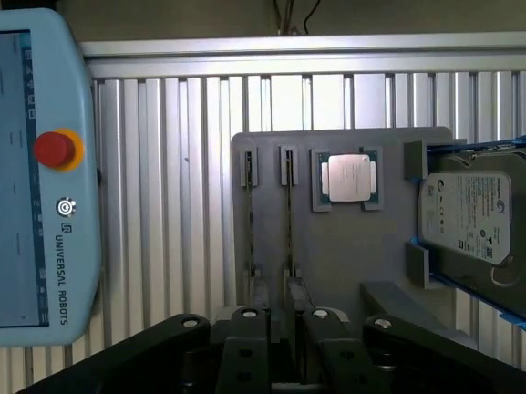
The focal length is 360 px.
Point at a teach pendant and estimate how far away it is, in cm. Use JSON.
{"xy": [23, 185], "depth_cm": 31.5}
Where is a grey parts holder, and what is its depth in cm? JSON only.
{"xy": [342, 258], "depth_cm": 33.7}
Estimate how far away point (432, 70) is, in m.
0.34
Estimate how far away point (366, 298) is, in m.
0.32
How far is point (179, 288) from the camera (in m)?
0.35
